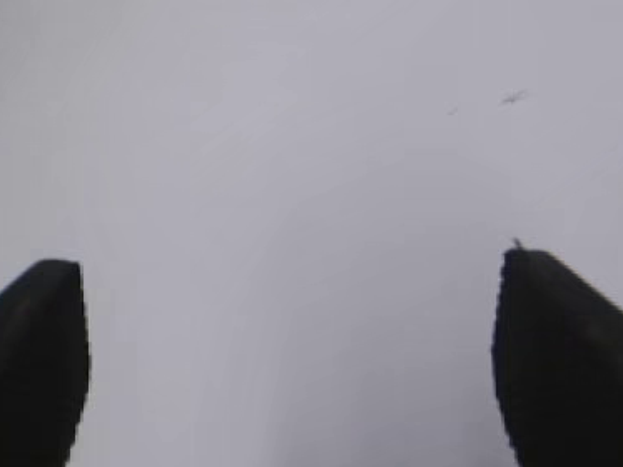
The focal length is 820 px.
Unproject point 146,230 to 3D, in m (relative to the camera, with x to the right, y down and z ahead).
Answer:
(-0.072, -0.001, 0.360)

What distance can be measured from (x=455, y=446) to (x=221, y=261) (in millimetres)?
119

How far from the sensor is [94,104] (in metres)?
0.39

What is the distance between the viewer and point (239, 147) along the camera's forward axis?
14.80 inches

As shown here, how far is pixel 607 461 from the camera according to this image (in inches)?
3.49

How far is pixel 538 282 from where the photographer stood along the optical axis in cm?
10.7

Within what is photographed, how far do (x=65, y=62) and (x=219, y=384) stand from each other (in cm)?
18.7

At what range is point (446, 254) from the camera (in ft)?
1.13

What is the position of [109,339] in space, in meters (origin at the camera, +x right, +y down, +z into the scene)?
(-0.082, 0.043, 0.339)

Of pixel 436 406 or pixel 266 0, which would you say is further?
pixel 266 0

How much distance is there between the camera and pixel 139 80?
0.40 metres

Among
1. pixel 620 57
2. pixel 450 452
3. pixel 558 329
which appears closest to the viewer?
pixel 558 329

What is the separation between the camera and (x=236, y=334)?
33.5 cm

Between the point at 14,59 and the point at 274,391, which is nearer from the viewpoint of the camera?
the point at 274,391

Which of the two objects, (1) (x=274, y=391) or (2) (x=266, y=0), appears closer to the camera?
(1) (x=274, y=391)

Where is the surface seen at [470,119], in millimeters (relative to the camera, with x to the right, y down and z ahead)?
(73, -53, 374)

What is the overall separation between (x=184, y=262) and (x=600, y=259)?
0.17 metres

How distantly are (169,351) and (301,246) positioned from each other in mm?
69

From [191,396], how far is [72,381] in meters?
0.21

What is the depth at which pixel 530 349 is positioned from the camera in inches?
4.30

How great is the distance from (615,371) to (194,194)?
29.3 cm

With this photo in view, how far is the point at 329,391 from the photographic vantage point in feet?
1.06

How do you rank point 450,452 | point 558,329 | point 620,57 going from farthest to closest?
point 620,57, point 450,452, point 558,329
